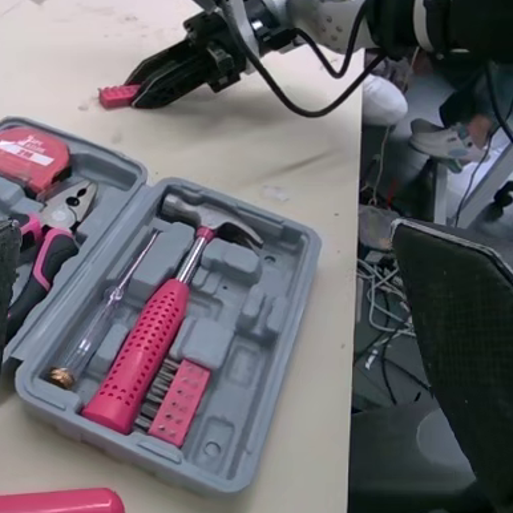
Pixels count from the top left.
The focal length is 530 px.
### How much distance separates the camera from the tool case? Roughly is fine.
About 30 centimeters

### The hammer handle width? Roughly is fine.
About 2 centimeters

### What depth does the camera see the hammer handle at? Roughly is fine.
About 24 centimeters

